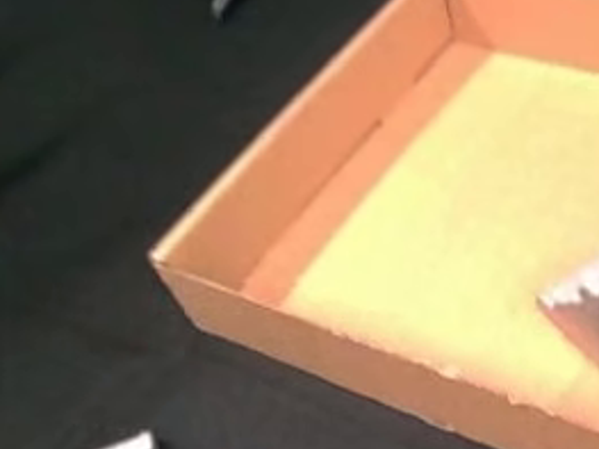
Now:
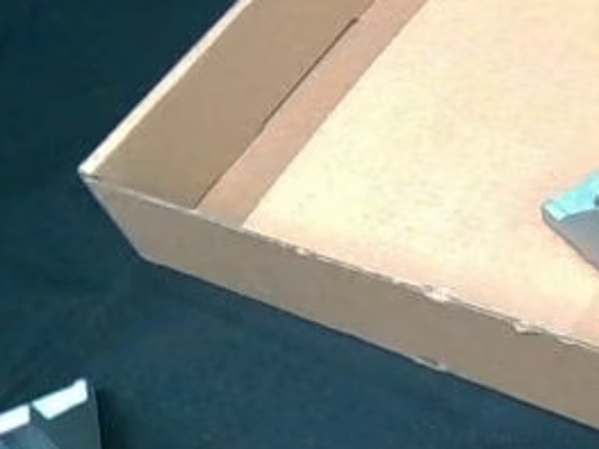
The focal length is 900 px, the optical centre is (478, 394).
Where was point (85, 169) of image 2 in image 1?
[154, 256]
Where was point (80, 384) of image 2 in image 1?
[146, 435]
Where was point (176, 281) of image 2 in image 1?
[225, 349]
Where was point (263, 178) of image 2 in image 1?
[299, 261]
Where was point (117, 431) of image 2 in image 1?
out of view
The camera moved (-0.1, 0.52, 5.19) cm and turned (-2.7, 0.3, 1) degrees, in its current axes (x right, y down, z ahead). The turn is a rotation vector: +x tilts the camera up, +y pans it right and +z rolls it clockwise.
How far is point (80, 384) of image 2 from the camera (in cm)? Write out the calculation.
Same point in image 1: (146, 435)
Lens distortion: small
Without the rotation = (146, 435) rotated by (2.7, -0.3, -1) degrees = (141, 398)
Shift in x = 141 - 80 = 61 px
Pixels from centre = 141 - 478 = -337 px
Depth = (focal length × move right - pixels from centre × move ahead) / shift = (900 × (-0.1) - (-337) × 5.19) / 61 = (-90 - (-1749.03)) / 61 = 1659.03 / 61 = 27.2 cm
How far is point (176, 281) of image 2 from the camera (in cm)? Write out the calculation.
Same point in image 1: (225, 349)
Lens distortion: small
Without the rotation = (225, 349) rotated by (2.7, -0.3, -1) degrees = (218, 311)
Shift in x = 218 - 176 = 42 px
Pixels from centre = 218 - 478 = -260 px
Depth = (focal length × move right - pixels from centre × move ahead) / shift = (900 × (-0.1) - (-260) × 5.19) / 42 = (-90 - (-1349.4)) / 42 = 1259.4 / 42 = 30.0 cm
